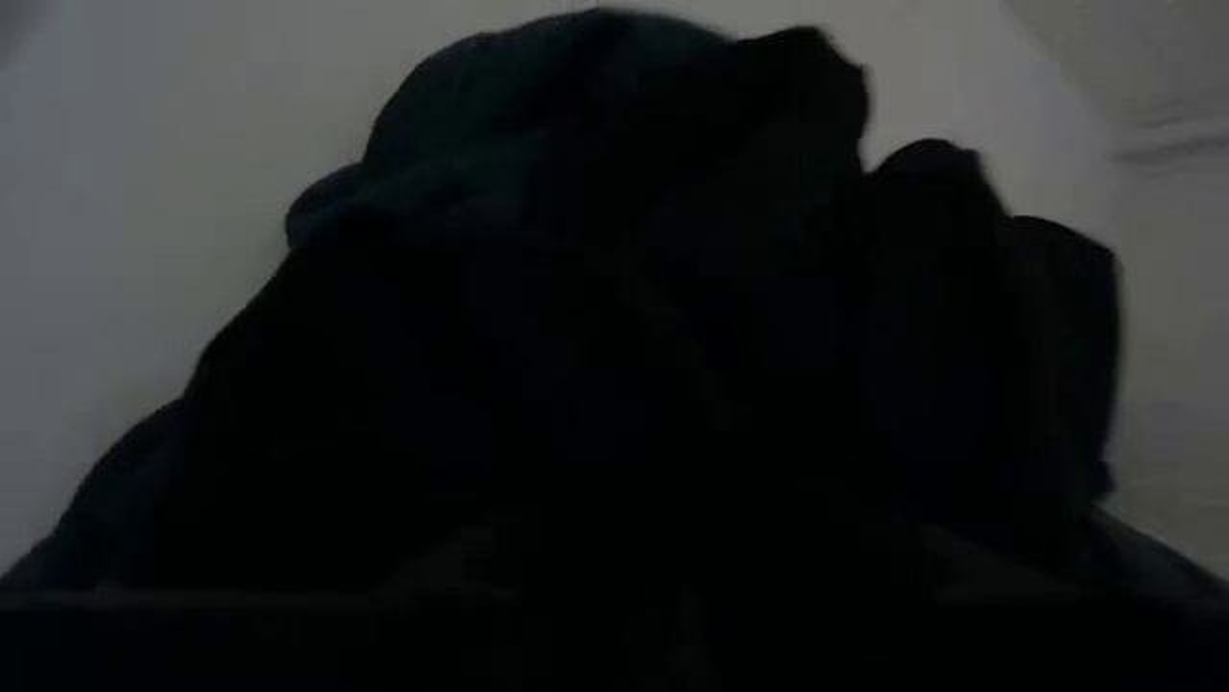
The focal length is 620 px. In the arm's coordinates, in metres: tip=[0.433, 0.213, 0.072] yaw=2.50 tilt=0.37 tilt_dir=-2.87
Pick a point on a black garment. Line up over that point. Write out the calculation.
Black garment: pixel (642, 406)
Going straight down, the gripper lands at: (676, 461)
Offset right in the picture ≈ -0.009 m
Offset up in the picture ≈ 0.012 m
Picture right, in the arm's axes = (cos(yaw), sin(yaw)) = (cos(2.50), sin(2.50)) = (-0.801, 0.598)
Picture up, in the arm's axes = (-sin(yaw), cos(yaw)) = (-0.598, -0.801)
Move = offset right · picture right + offset up · picture up = -0.009 · (-0.801, 0.598) + 0.012 · (-0.598, -0.801) = (0.000, -0.015) m
Goal = tip + move = (0.433, 0.213) + (0.000, -0.015) = (0.433, 0.198) m
Distance to move = √(0.000² + (-0.015)²) = 0.015 m
Already lined up (within 0.02 m)? 0.015 < 0.02, so yes
